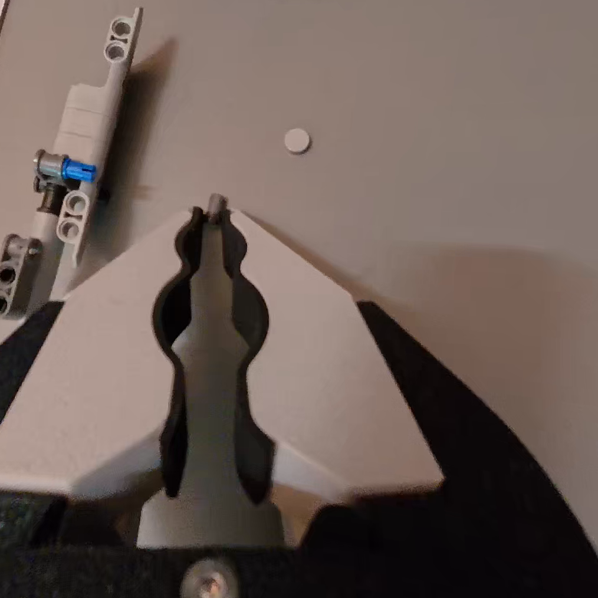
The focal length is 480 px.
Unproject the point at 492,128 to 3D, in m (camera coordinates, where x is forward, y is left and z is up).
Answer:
(0.159, -0.058, 0.055)

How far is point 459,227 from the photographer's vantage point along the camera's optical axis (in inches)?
6.13

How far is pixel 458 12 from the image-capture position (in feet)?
0.533

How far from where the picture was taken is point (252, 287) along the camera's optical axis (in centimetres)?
10.1

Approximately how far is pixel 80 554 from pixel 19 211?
132 mm

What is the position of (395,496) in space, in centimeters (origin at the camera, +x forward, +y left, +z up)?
(6.9, -1.2, -2.6)

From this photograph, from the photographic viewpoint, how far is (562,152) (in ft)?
0.524

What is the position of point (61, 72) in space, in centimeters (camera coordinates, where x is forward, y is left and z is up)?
(15.1, 8.5, 8.1)

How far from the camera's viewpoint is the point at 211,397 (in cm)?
14.6

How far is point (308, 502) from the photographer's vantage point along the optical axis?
0.236 feet

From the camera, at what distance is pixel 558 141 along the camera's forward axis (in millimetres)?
160

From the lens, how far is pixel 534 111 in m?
0.161

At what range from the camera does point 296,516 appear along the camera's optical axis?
0.077m
